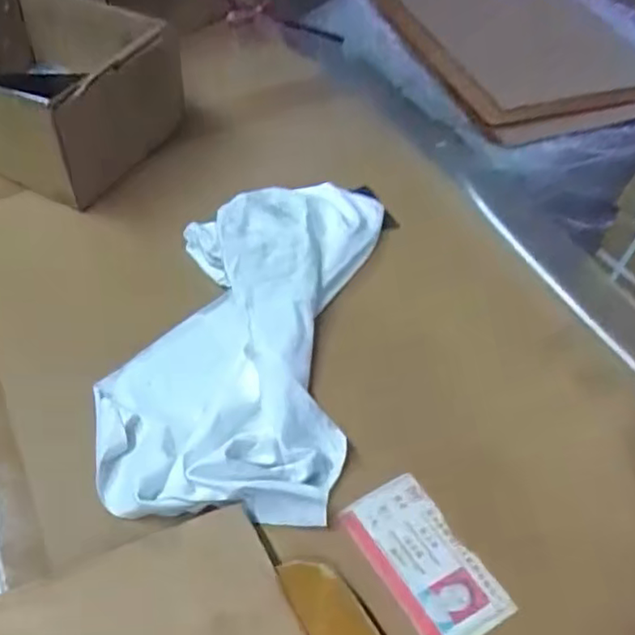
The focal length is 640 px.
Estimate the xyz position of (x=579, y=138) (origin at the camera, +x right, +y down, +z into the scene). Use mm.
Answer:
(539, -371, 1443)

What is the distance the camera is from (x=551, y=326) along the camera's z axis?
0.475 meters

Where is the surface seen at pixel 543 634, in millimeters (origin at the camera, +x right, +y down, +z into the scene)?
(115, 164, 336)

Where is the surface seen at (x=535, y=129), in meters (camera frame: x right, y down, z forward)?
(0.452, -0.394, 1.447)

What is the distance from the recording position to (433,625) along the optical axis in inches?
13.22

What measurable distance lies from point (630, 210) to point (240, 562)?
1224 mm

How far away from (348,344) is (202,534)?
190 mm

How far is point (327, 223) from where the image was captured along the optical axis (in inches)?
19.69

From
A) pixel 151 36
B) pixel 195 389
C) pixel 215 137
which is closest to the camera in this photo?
pixel 195 389

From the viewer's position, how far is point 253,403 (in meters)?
0.403

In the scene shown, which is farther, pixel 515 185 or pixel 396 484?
pixel 515 185

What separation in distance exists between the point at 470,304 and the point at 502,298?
23mm

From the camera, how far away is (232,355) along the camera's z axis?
1.413 ft

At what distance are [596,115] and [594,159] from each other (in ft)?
0.324

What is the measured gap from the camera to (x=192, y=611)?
0.316m

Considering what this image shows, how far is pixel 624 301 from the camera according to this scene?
141.9cm

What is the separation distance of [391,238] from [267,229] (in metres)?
0.115

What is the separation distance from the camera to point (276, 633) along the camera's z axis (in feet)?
1.014

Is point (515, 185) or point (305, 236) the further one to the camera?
point (515, 185)

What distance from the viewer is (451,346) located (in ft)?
1.561

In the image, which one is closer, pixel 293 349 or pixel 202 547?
pixel 202 547

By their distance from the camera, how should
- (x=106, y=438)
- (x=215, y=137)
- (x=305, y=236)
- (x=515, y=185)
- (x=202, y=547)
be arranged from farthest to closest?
(x=515, y=185), (x=215, y=137), (x=305, y=236), (x=106, y=438), (x=202, y=547)

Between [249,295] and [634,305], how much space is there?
3.873 feet
